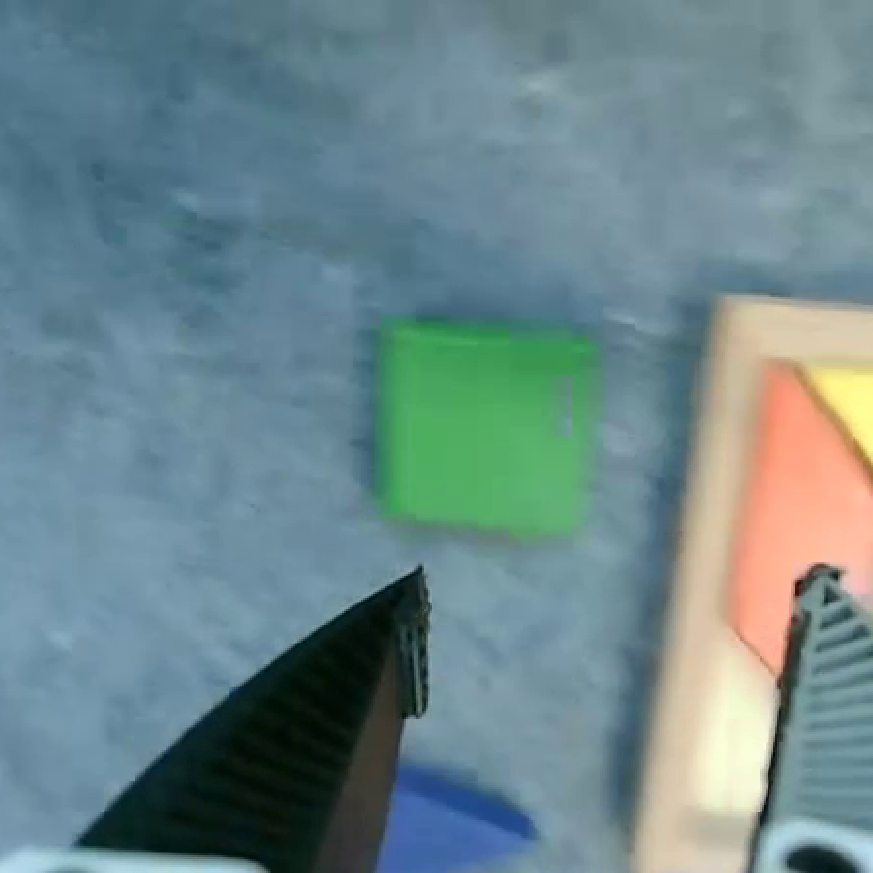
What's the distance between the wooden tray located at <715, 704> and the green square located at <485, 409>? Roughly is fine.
8 centimeters
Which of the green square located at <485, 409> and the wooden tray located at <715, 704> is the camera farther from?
The wooden tray
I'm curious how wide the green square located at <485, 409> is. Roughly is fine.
4 centimeters
